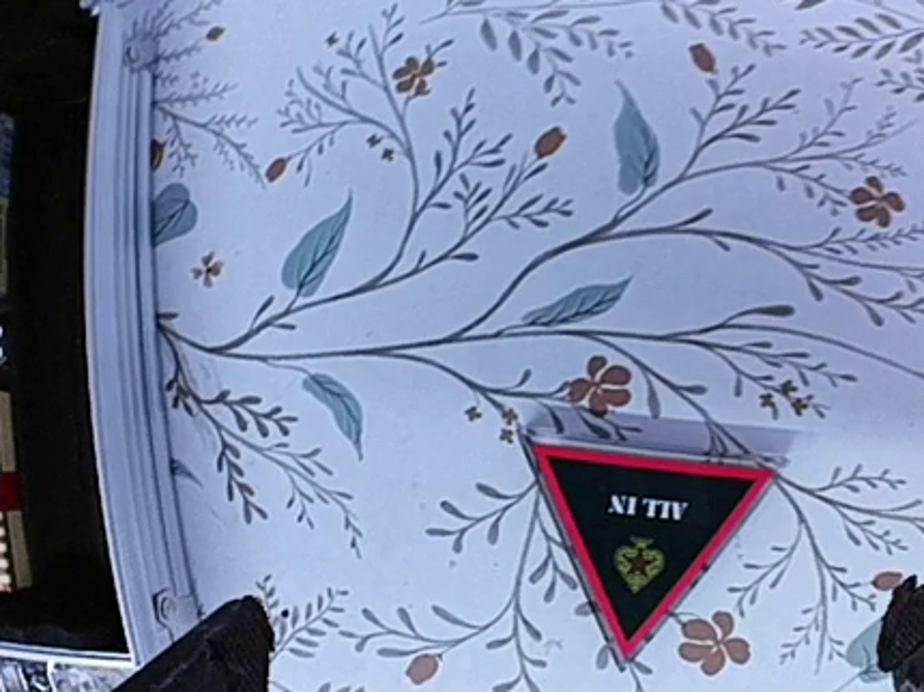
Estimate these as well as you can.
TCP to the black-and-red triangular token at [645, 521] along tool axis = 6.8 cm
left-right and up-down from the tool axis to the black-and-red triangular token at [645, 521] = 1.7 cm right; 4.1 cm down
